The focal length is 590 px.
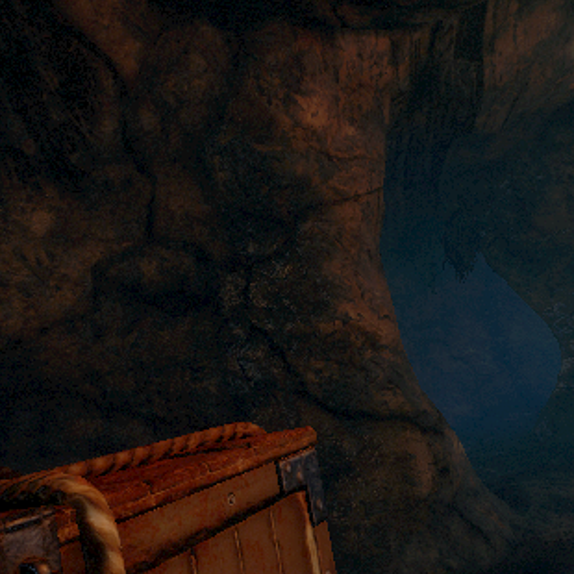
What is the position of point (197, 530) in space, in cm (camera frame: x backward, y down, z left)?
(-123, 51, 18)

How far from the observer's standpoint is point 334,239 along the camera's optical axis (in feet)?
17.9

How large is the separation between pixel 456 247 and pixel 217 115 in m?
7.15

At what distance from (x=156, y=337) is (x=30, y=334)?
1.20 metres

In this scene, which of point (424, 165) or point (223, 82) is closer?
point (223, 82)

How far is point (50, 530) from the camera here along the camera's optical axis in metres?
0.91

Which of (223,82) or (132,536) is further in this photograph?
(223,82)

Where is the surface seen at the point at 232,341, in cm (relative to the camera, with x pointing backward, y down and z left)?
(-569, 53, 51)

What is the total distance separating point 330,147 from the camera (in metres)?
5.51

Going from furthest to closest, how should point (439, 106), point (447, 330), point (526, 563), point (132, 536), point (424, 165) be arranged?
point (447, 330) > point (424, 165) > point (439, 106) > point (526, 563) > point (132, 536)

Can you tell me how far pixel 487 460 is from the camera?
9.71m

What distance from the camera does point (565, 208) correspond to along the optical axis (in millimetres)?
8824

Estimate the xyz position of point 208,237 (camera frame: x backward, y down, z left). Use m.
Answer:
(-5.79, -0.47, 0.75)

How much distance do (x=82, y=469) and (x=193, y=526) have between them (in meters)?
0.37

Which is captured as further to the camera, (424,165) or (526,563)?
(424,165)

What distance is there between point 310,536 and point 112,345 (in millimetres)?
4092

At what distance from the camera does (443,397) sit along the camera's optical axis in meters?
15.5

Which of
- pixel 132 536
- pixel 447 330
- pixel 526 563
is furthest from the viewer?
pixel 447 330

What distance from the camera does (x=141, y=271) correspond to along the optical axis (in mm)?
5551

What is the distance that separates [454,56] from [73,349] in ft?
15.7

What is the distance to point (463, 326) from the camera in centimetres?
1630

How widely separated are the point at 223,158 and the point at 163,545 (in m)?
4.75

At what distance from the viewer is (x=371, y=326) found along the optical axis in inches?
210
